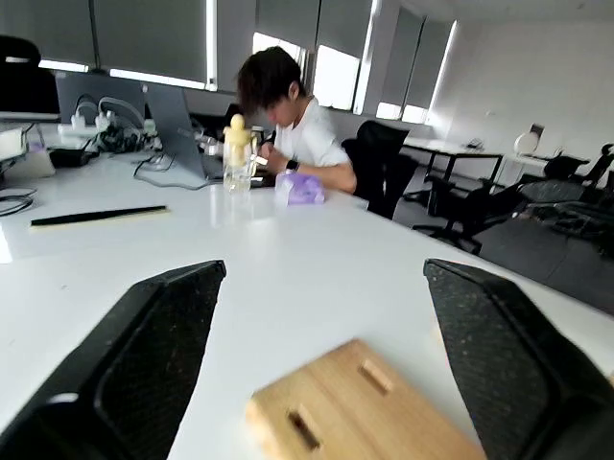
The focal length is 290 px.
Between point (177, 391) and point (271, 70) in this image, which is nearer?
point (177, 391)

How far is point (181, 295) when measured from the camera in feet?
0.239

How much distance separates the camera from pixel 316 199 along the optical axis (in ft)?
3.177

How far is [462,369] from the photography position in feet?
0.244

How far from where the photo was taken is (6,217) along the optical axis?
1.868 ft

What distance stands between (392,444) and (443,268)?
19.3cm

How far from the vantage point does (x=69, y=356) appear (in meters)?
0.052

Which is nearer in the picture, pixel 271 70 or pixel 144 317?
pixel 144 317

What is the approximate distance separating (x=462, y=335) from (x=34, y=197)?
921mm

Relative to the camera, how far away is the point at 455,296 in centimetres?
7.9

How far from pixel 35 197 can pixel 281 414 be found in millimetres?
803

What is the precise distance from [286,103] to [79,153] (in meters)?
0.681

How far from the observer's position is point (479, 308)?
6.9 cm

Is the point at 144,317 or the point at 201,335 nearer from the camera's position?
the point at 144,317

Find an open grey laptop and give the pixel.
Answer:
(179,124)

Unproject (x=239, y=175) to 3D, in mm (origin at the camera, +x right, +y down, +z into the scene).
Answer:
(-220, -211, 848)

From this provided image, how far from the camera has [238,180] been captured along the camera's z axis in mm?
859

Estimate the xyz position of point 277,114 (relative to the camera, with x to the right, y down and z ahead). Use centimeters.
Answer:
(-13.2, -47.9, 104.1)
